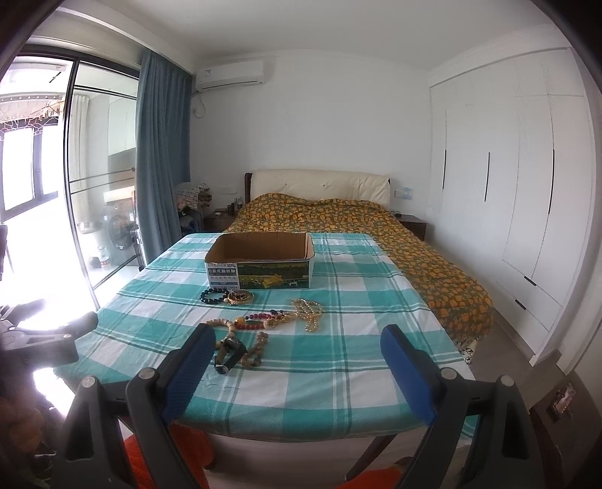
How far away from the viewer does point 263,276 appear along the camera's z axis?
590 mm

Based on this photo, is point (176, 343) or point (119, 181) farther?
point (119, 181)

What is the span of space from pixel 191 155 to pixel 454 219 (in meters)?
3.308

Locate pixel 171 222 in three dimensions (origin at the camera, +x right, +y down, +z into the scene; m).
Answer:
(-1.234, -0.373, 2.014)

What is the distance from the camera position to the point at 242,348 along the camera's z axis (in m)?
0.372

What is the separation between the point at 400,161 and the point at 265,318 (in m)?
2.849

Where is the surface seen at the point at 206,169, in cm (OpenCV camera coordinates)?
(-115.3, -117.2, 264.5)

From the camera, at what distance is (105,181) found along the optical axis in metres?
2.149

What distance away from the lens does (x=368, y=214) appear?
238.7 centimetres

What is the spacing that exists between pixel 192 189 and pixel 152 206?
814 mm

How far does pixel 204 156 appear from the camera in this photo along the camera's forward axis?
2582mm

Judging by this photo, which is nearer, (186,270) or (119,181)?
(186,270)

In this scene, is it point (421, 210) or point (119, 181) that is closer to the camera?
point (119, 181)

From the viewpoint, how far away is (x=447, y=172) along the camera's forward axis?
7.165 feet

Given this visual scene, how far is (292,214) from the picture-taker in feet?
7.684

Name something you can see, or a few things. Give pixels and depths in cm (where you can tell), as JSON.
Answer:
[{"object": "dark bead bracelet", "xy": [215, 295]}, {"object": "pearl necklace", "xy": [310, 314]}, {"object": "open cardboard box", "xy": [260, 263], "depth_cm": 57.3}, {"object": "orange patterned cover", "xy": [339, 214], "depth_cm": 236.8}, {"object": "teal checked table", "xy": [358, 339], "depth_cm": 43.1}, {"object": "black watch", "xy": [230, 356]}]

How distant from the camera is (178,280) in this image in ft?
2.091

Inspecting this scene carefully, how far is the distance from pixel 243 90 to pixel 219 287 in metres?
2.741
